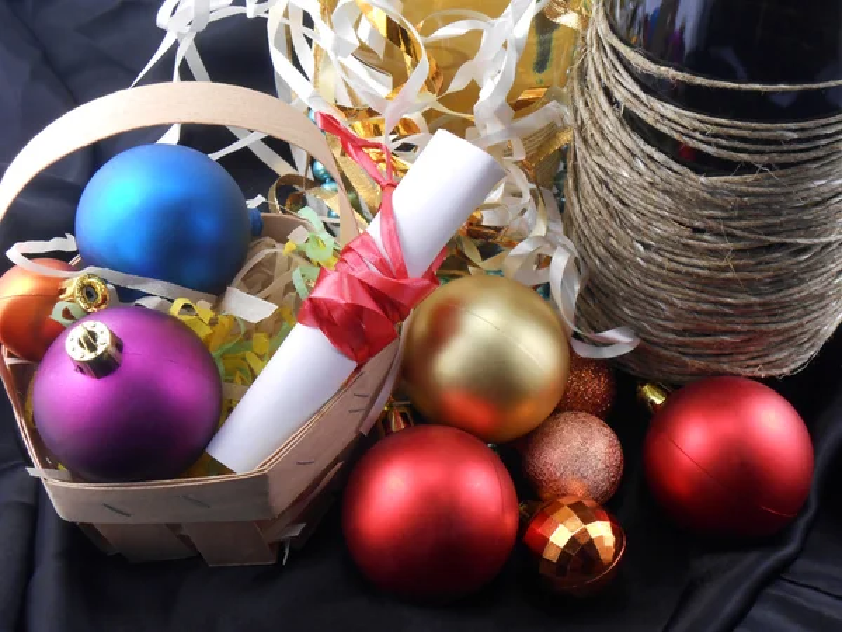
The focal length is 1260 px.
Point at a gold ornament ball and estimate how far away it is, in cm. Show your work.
Pixel: (486, 358)
Edge pixels: (411, 319), (560, 396)
Apparent span = √((560 − 411)² + (396 − 319)²) = 168 px
Physical span ≈ 6.0 cm
Distance = focal length × physical span / apparent span = 1260 × 6.0 / 168 = 45.0 cm
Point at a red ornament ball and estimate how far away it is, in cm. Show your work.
Pixel: (430, 513)
Edge pixels: (344, 504), (517, 523)
Apparent span = √((517 − 344)² + (523 − 504)²) = 174 px
Physical span ≈ 5.8 cm
Distance = focal length × physical span / apparent span = 1260 × 5.8 / 174 = 42.0 cm
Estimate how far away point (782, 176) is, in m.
0.418
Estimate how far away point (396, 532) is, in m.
0.414
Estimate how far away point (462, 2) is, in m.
0.509
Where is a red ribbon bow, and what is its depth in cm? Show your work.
Pixel: (365, 271)
Edge pixels: (362, 361), (371, 142)
Apparent span = √((371 − 362)² + (361 − 142)²) = 219 px
Physical span ≈ 7.4 cm
Distance = focal length × physical span / apparent span = 1260 × 7.4 / 219 = 42.6 cm
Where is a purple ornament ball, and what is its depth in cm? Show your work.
Pixel: (127, 396)
Edge pixels: (32, 407), (221, 385)
Apparent span = √((221 − 32)² + (407 − 385)²) = 190 px
Physical span ≈ 6.0 cm
Distance = focal length × physical span / apparent span = 1260 × 6.0 / 190 = 39.8 cm
